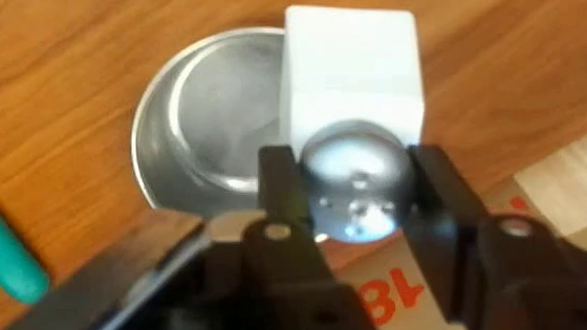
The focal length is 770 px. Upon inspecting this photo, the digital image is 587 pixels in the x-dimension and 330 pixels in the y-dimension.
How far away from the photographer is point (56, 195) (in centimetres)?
41.3

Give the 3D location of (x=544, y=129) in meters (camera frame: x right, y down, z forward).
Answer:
(0.132, -0.020, 0.422)

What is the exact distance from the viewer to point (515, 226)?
135 millimetres

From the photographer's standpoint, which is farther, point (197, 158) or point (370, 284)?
point (370, 284)

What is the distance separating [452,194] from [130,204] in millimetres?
295

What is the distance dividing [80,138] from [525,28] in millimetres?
236

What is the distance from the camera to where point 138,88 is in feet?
1.284

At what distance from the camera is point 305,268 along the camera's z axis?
0.118 metres

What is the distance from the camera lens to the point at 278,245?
125mm

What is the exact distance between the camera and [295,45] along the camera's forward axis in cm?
19.5

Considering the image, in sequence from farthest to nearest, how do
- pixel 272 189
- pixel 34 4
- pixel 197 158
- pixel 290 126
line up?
pixel 197 158, pixel 34 4, pixel 290 126, pixel 272 189

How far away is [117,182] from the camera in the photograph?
41.3 cm

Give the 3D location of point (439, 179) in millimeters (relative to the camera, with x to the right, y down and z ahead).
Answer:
(29, 3, 158)

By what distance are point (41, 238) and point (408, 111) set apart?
0.300 metres

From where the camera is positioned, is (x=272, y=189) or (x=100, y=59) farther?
(x=100, y=59)

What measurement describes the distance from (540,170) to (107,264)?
352mm

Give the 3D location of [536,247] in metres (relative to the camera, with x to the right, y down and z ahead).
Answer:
(0.039, 0.013, 0.129)

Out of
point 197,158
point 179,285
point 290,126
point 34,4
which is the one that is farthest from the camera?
point 197,158

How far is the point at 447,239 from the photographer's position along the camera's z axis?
5.86 inches

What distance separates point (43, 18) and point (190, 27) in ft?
0.240

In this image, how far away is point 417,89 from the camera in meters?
0.185

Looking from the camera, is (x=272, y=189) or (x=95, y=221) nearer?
(x=272, y=189)

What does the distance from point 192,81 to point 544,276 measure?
292 millimetres
